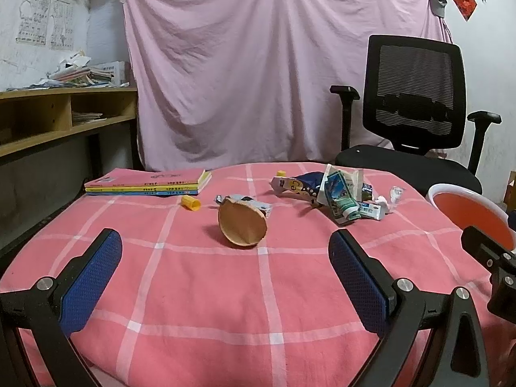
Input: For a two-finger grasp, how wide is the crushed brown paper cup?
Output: It measures about 50 mm.
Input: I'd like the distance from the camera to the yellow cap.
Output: It's roughly 318 mm from the lens.
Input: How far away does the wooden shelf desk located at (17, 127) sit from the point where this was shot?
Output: Looks like 679 mm.
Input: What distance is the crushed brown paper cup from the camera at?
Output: The crushed brown paper cup sits about 237 mm away.
